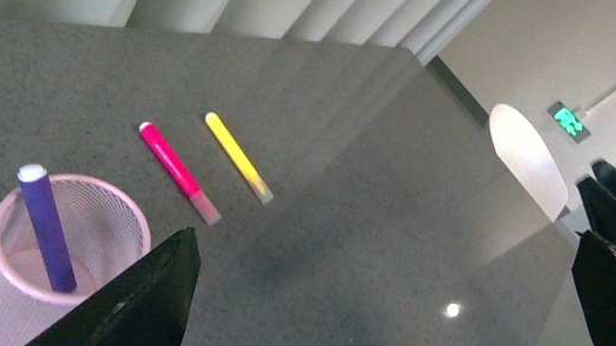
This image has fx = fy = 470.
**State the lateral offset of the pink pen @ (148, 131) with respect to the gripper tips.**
From here, 21 cm to the left.

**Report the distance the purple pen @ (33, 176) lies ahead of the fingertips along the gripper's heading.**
14 cm.

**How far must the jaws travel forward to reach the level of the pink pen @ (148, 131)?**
35 cm or so.

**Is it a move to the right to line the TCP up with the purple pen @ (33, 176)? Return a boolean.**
false

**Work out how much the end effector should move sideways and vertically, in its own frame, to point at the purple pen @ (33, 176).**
Move the gripper 18 cm to the left and 7 cm down.

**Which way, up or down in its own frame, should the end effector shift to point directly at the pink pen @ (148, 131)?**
In the end effector's frame, pointing straight at the pink pen @ (148, 131) requires the gripper to move down.

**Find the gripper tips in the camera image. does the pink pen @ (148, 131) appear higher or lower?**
The pink pen @ (148, 131) is higher in the camera image.

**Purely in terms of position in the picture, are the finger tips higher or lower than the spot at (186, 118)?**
The finger tips are lower in the picture.

